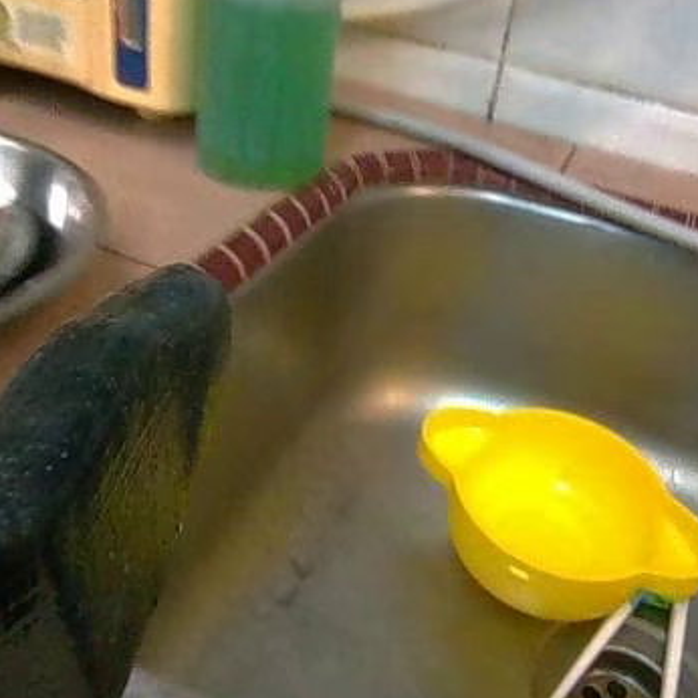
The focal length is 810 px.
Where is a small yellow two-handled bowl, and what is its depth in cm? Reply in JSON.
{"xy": [563, 517], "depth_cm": 37.7}
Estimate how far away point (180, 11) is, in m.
0.342
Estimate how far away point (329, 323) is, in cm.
39.4
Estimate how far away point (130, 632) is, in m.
0.073
